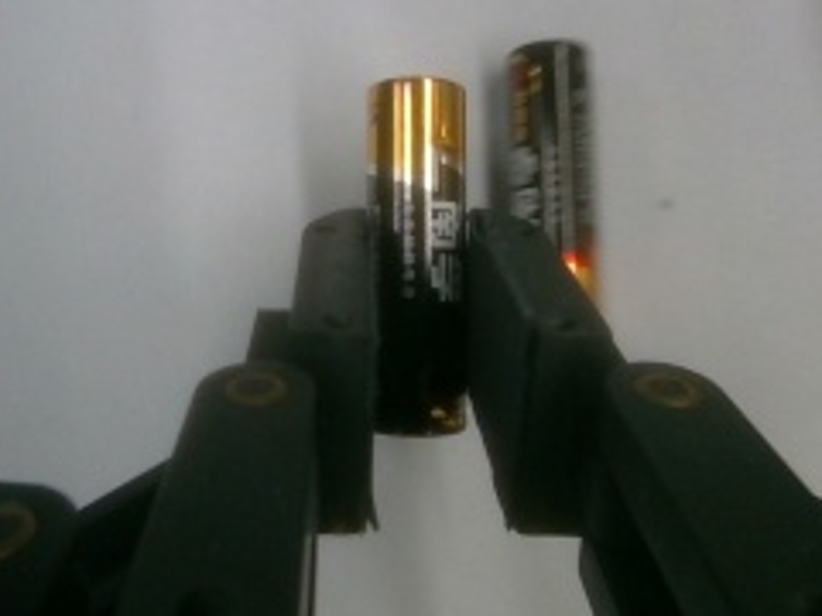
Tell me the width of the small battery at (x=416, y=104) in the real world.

1.1 cm

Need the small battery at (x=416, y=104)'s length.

4.4 cm

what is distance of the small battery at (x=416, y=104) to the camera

9.2 cm

